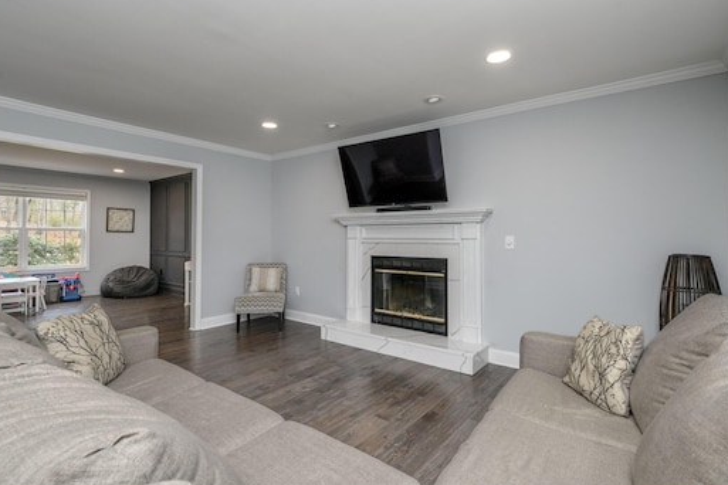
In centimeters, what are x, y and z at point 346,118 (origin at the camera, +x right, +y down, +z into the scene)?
(-17, -131, 375)

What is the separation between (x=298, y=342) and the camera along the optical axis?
13.6 feet

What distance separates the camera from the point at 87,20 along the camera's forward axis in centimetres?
207

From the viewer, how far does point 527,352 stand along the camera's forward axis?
2207 millimetres

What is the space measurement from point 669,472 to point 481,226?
9.05ft

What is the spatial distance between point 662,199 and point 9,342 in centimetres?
374

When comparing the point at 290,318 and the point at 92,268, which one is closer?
the point at 290,318

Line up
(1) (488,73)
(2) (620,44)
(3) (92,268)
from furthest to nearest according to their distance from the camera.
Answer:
(3) (92,268), (1) (488,73), (2) (620,44)

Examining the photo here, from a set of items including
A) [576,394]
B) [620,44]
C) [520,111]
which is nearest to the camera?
[576,394]

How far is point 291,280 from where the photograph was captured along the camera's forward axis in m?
5.29

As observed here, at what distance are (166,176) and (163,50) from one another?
570 cm

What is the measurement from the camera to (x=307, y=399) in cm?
272

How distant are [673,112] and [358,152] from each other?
2.79 metres

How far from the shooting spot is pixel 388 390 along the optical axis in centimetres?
286

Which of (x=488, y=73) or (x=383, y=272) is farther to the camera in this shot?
(x=383, y=272)

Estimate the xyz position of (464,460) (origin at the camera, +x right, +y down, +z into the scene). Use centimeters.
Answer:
(36, 78, 131)

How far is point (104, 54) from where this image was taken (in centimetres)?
246

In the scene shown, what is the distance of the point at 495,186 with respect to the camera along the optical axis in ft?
11.3

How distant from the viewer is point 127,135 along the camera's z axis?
408 cm

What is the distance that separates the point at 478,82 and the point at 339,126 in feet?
5.50

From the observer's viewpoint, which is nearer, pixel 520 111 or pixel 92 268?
pixel 520 111

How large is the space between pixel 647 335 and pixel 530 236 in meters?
1.16

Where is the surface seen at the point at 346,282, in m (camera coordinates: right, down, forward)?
(-0.21, 0.50, 4.56)
